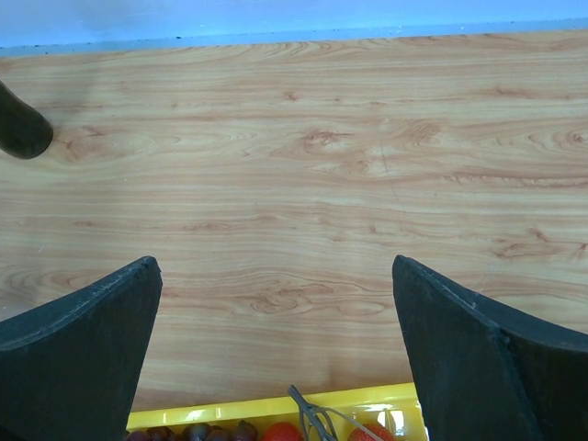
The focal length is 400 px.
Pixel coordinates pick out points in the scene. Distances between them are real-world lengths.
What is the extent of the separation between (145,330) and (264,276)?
27.7 cm

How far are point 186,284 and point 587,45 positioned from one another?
538 millimetres

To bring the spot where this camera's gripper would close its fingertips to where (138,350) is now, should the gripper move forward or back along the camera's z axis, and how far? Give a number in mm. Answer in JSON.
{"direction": "back", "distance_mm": 25}

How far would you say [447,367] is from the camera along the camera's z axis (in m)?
0.102

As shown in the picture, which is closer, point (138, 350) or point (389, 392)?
point (138, 350)

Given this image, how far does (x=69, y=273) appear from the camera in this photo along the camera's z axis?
0.426 m

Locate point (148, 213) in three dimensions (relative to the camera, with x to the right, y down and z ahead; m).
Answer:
(-0.167, -0.008, 0.444)

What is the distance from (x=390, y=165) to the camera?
43.9 centimetres

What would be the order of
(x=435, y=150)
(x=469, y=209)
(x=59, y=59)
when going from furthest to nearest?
(x=59, y=59)
(x=435, y=150)
(x=469, y=209)

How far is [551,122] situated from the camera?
442 millimetres

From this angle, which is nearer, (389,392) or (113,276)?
(113,276)

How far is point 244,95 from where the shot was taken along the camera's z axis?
492mm

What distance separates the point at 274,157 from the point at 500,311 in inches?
15.04

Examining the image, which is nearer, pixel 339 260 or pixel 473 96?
pixel 339 260

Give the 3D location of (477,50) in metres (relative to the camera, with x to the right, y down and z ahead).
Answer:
(0.223, -0.206, 0.485)

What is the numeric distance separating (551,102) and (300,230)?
318 millimetres

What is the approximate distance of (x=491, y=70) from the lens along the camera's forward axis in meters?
0.474

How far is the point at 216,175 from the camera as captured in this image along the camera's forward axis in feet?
1.488

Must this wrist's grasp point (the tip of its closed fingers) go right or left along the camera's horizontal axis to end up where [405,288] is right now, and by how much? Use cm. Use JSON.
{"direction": "right", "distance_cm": 5.0}

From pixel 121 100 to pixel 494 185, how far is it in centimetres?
46.2

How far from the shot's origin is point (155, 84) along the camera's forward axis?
1.678 ft

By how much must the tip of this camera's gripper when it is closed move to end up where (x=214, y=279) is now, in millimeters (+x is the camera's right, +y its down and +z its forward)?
(-71, 45, 260)

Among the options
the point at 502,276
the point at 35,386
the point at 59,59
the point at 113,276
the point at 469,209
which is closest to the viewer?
the point at 35,386

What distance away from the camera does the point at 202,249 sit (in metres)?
0.423

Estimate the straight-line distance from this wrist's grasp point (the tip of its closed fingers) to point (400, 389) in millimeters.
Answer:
210

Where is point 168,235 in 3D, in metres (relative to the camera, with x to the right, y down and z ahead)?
(-0.139, 0.017, 0.432)

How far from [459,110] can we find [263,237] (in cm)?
26.7
